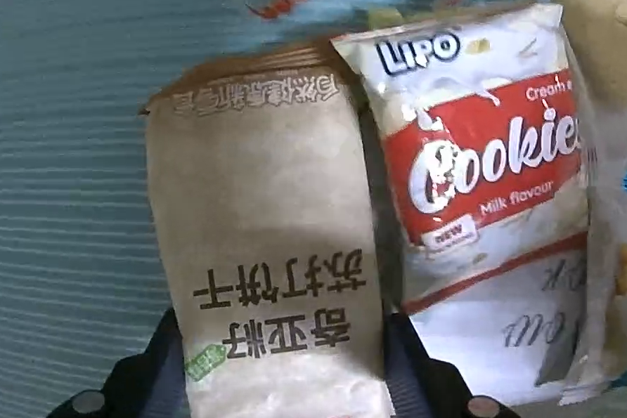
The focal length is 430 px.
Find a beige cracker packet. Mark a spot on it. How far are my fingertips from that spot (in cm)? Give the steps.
Where the fingertips would meet: pixel (279, 326), depth: about 13.1 cm
Beige cracker packet: pixel (277, 257), depth: about 9.6 cm
Forward = object depth - fingertip depth = 9.6 - 13.1 = -3.5 cm
Right of the fingertips: about 0.0 cm
Down from the fingertips: about -2.5 cm
Total distance = sqrt(forward^2 + right^2 + down^2) = sqrt((-3.5)^2 + 0.0^2 + (-2.5)^2) = 4.3 cm
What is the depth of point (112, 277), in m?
0.121
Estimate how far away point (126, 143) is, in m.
0.122
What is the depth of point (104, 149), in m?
0.122
